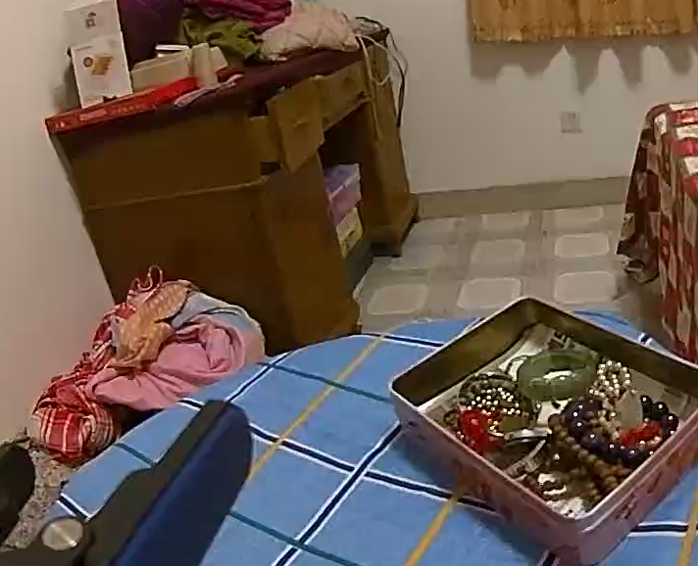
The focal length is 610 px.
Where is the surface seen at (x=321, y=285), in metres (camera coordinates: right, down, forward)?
(-0.073, 0.007, 1.569)

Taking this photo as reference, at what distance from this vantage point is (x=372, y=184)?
6.848 feet

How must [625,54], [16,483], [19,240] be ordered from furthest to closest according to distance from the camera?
[625,54] → [19,240] → [16,483]

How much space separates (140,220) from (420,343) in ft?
3.585

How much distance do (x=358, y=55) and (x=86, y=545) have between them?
6.352 feet

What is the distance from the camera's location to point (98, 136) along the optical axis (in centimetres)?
137.2

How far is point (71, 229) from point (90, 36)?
487mm

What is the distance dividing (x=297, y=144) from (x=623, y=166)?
141.8 cm

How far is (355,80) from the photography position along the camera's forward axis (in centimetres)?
187.0

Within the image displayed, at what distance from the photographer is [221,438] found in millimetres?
107

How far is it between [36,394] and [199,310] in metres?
0.477

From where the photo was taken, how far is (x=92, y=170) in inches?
56.32

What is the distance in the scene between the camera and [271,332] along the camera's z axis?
1492mm

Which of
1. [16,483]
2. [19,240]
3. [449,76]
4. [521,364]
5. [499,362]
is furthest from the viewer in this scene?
[449,76]

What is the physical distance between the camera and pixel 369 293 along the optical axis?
201.2 cm

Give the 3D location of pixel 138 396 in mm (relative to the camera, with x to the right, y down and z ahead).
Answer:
(-470, 248, 1253)

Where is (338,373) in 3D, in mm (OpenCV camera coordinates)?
(-11, 82, 547)

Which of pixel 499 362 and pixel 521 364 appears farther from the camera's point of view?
pixel 499 362

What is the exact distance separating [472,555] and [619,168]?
214.2 centimetres

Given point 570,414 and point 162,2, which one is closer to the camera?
point 570,414

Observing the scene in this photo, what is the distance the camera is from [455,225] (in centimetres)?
235.2

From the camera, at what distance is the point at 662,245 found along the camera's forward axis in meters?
1.158

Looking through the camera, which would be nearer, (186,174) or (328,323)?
(186,174)
